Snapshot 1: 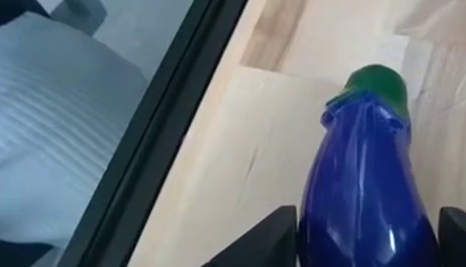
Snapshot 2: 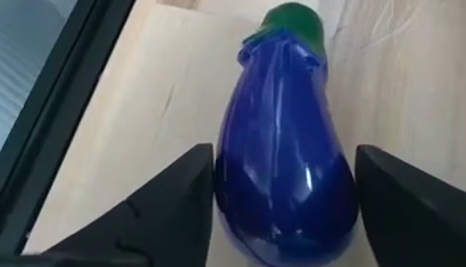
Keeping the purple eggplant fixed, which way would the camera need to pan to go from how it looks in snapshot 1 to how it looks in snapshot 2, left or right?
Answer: right
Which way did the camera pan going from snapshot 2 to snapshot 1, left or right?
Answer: left
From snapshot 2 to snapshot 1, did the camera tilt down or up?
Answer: up
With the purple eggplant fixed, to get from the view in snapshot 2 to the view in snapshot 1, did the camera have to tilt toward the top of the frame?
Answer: yes
